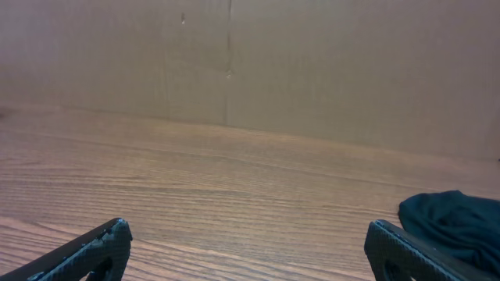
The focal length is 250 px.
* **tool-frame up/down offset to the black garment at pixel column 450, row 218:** 0.18 m down
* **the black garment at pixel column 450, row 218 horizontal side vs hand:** Right
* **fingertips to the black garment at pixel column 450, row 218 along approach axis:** 0.21 m
